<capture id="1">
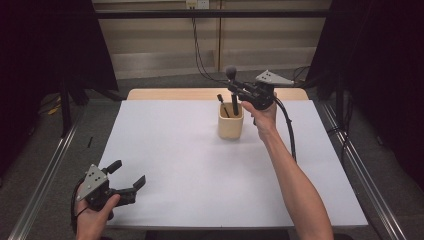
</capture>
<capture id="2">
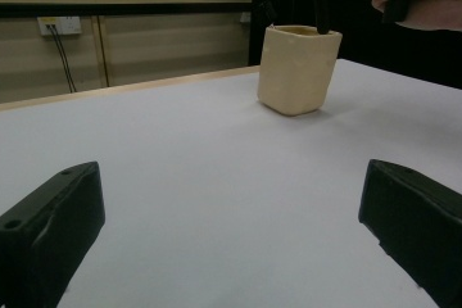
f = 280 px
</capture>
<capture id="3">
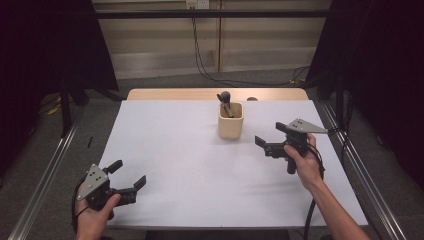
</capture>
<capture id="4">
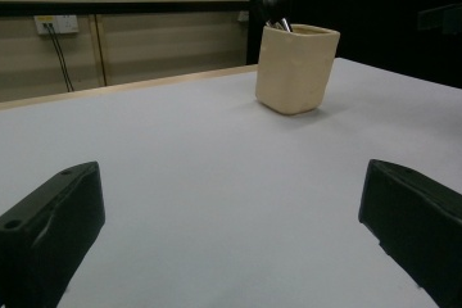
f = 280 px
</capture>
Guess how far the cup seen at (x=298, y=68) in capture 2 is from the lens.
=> 13.9 inches.
